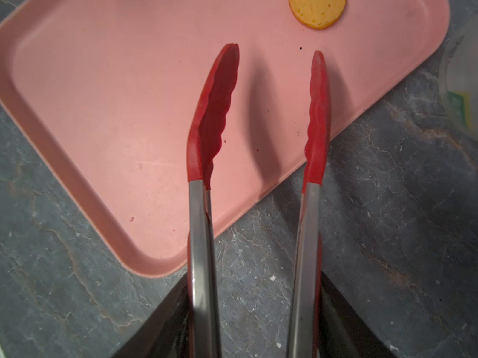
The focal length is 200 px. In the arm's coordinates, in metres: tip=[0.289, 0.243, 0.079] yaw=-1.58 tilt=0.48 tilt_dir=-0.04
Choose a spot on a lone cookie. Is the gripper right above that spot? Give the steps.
Lone cookie: at (317, 14)
Where the gripper would land: (255, 241)
Gap right in the picture ≈ 0.045 m
Gap up in the picture ≈ 0.164 m
Picture right, in the arm's axes = (cos(yaw), sin(yaw)) = (cos(-1.58), sin(-1.58)) = (-0.009, -1.000)
Picture up, in the arm's axes = (-sin(yaw), cos(yaw)) = (1.000, -0.009)
Move = gap right × picture right + gap up × picture up = 0.045 × (-0.009, -1.000) + 0.164 × (1.000, -0.009) = (0.164, -0.046) m
Target = tip + move = (0.289, 0.243) + (0.164, -0.046) = (0.453, 0.197) m
Distance to move = √(0.164² + (-0.046)²) = 0.170 m
Lined up (within 0.02 m)? 0.170 ≥ 0.02, so no
